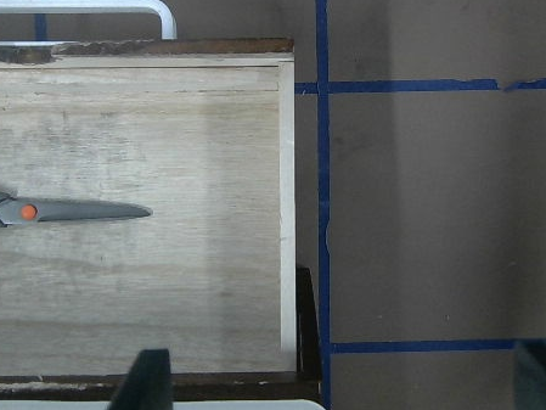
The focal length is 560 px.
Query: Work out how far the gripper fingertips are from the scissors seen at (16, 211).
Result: roughly 30.2 centimetres
